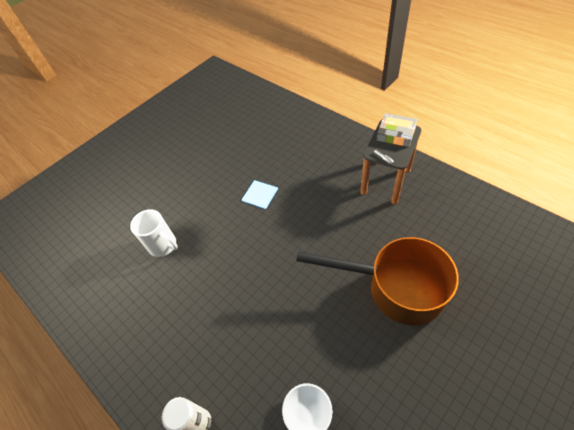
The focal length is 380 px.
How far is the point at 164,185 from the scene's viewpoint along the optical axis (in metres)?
1.13

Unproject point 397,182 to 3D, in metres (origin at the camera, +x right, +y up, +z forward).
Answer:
(0.275, 0.081, 0.938)

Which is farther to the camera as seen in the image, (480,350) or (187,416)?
(480,350)

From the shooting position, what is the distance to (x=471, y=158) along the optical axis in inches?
81.98

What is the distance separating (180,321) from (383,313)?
18.31 inches

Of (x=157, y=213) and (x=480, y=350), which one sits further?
(x=157, y=213)

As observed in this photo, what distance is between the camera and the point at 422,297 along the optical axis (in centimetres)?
85.3

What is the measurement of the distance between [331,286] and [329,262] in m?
0.11

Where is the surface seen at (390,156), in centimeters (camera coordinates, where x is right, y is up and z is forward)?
(24.9, 14.1, 90.9)

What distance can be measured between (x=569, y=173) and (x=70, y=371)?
257.4cm

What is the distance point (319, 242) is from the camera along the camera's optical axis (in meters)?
0.97

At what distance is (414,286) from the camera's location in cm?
87.1

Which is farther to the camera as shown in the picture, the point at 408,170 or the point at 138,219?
the point at 408,170

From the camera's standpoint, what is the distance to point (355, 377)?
0.78 meters

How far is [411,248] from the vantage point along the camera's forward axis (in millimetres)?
872

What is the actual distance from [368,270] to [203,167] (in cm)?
61.6

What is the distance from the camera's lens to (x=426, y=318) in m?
0.79
